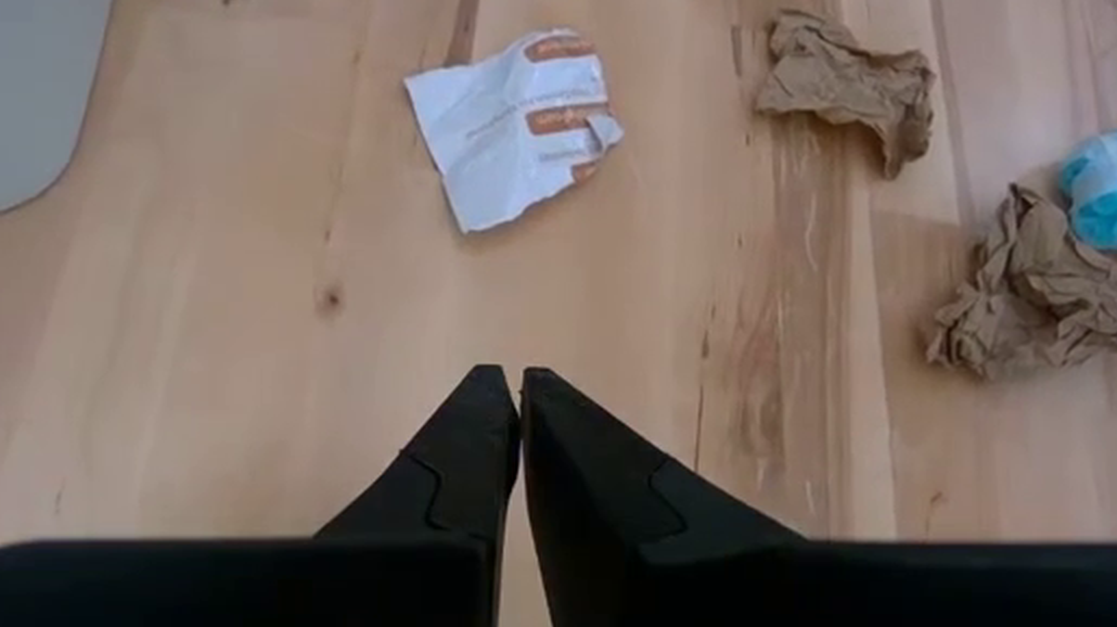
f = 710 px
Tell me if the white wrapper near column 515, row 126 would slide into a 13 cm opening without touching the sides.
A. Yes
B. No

A

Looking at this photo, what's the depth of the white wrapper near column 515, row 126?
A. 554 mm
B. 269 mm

B

